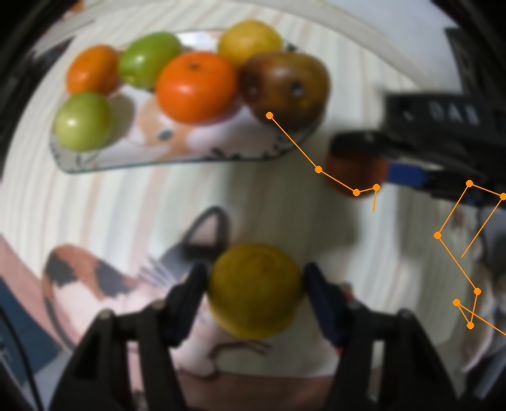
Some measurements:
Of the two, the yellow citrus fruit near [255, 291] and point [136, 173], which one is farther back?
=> point [136, 173]
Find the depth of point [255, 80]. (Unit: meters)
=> 0.097
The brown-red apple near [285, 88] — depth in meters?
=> 0.092
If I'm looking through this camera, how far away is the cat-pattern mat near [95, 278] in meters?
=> 0.129
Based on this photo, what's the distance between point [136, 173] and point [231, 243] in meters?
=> 0.102
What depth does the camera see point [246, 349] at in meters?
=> 0.146
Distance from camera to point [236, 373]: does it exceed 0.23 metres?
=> no
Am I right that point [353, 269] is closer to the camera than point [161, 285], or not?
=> no
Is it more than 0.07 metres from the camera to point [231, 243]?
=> yes
